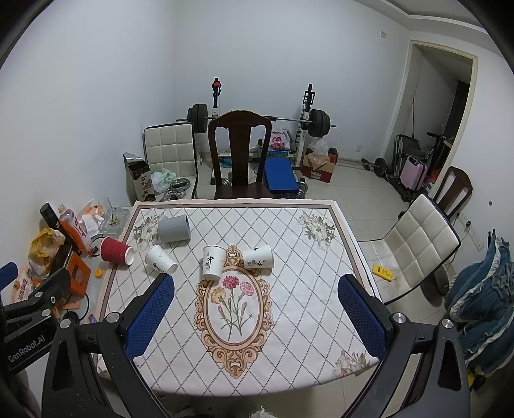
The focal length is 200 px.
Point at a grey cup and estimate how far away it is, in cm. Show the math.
Pixel: (173, 228)
Edge pixels: (171, 217), (175, 242)
Size in the image = √((175 − 171)² + (242 − 217)²) = 25 px
True size ≈ 8.4 cm
Distance = focal length × true size / size in the image = 200 × 8.4 / 25 = 67.2 cm
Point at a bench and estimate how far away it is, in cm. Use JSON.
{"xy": [279, 180], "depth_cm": 185.3}
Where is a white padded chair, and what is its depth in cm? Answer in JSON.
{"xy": [418, 241], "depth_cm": 84.9}
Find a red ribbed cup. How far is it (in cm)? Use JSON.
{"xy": [116, 251], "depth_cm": 52.9}
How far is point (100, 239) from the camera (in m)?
0.623
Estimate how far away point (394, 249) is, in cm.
101.6
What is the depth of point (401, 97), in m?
1.923
